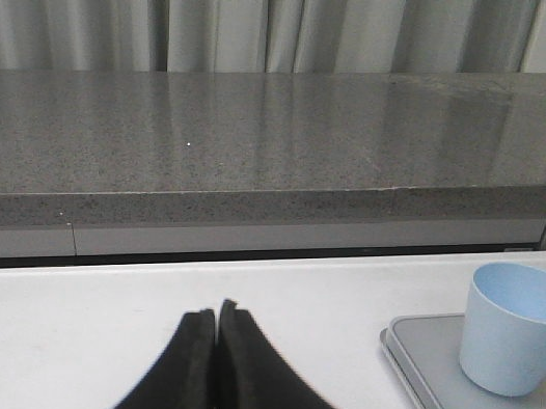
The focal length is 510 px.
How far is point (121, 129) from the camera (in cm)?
75.2
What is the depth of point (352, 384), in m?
0.454
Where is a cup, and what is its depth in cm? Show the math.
Location: (503, 337)
Endpoints: (503, 263), (503, 394)
Size in the image = 394 - 263 = 131 px
True size ≈ 10.0 cm
Depth = focal length · true size / size in the image = 510 · 10.0 / 131 = 38.9 cm
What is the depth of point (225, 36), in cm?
108.9
